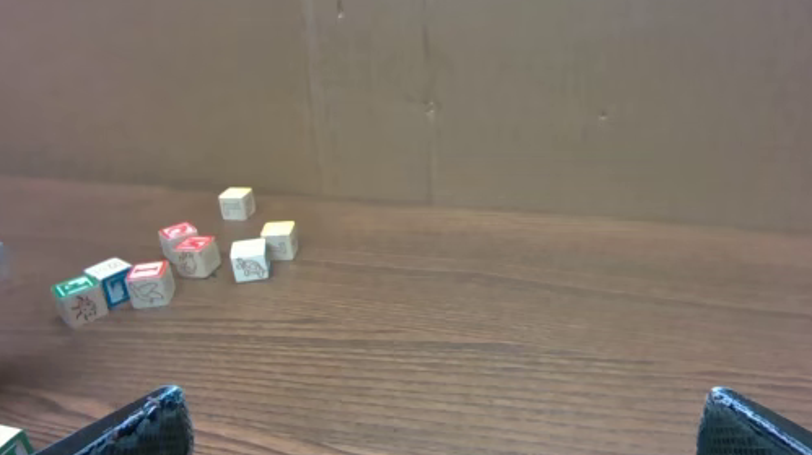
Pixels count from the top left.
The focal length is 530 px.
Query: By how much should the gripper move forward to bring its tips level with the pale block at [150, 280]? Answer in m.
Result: 0.319
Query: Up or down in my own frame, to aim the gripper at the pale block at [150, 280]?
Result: down
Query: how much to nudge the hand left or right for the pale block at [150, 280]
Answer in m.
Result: left by 0.253
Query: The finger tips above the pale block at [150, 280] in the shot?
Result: no
